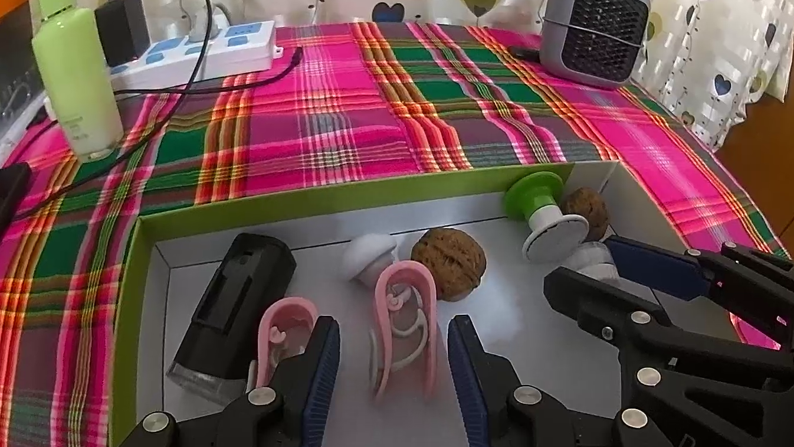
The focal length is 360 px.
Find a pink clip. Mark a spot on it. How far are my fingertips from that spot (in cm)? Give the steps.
Where the fingertips would meet: at (391, 328), depth ≈ 13.1 cm
Pink clip: at (400, 273), depth ≈ 12.8 cm
Ahead = object depth - fingertip depth = 12.8 - 13.1 = -0.3 cm
Right of the fingertips ≈ 0.3 cm
Down from the fingertips ≈ -2.1 cm
Distance = √(ahead² + right² + down²) = √((-0.3)² + 0.3² + (-2.1)²) = 2.1 cm
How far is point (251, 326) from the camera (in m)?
0.115
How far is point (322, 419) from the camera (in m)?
0.084
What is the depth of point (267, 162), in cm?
19.8
